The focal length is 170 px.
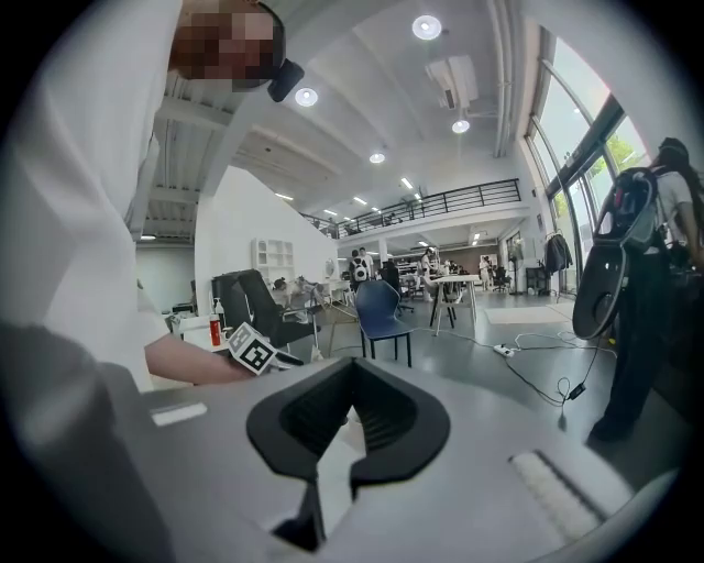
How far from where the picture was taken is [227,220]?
2.733 metres

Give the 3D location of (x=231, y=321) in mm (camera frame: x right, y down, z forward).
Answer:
(-1753, 656, 1948)

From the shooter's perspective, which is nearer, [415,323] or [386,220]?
[415,323]

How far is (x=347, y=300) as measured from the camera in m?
5.166

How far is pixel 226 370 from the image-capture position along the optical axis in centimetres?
24.7

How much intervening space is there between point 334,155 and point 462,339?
715.2 cm

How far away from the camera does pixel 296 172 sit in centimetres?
617.5

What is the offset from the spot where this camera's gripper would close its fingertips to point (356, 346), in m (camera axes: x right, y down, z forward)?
(0.009, 0.856, 1.879)

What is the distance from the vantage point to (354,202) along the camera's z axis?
8263 mm

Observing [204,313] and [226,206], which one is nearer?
[204,313]

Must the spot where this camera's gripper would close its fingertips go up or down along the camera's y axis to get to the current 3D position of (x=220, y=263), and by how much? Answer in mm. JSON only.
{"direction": "up", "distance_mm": 271}

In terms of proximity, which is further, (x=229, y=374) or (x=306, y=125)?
(x=306, y=125)

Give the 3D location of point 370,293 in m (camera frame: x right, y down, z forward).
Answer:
(0.132, 0.179, 1.623)

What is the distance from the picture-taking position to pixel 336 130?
456.1 centimetres

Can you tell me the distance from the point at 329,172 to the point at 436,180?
14.428 ft

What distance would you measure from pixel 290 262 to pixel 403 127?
5725 mm

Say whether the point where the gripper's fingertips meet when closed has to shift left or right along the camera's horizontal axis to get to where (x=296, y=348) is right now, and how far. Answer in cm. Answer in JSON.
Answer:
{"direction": "left", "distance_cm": 80.4}

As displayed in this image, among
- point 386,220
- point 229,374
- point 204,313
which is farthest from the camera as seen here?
point 386,220

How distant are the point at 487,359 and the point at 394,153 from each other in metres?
7.159

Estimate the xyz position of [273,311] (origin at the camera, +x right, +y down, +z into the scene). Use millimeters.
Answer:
(-621, 275, 1139)

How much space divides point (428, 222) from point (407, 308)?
3346mm

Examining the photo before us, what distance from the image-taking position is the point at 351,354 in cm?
176.6

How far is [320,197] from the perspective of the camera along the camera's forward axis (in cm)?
784.7

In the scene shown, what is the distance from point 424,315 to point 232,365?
337.0 centimetres

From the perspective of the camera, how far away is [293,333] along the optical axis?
126.8 cm

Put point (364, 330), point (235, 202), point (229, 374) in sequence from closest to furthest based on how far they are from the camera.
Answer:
point (229, 374)
point (364, 330)
point (235, 202)

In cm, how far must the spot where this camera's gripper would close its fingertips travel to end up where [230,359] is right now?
32.5
